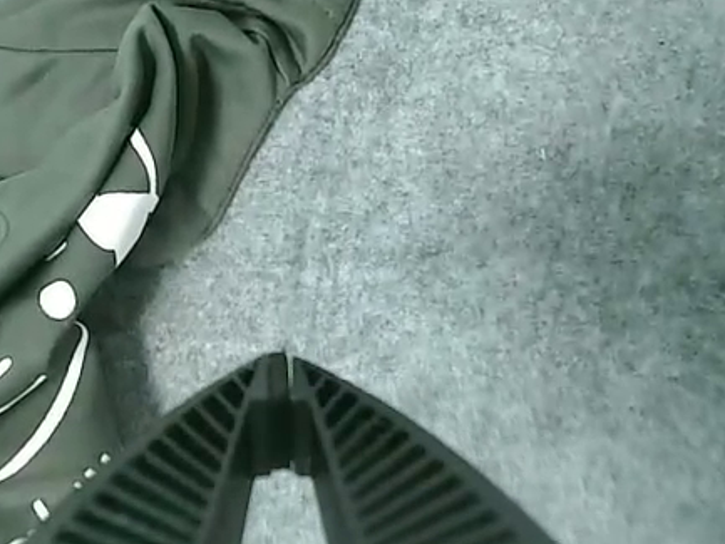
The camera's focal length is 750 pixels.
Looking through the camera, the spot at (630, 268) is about 24.2 cm away.
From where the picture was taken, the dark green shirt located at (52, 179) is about 22.4 cm away.
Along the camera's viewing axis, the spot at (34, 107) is 26.1 cm out.
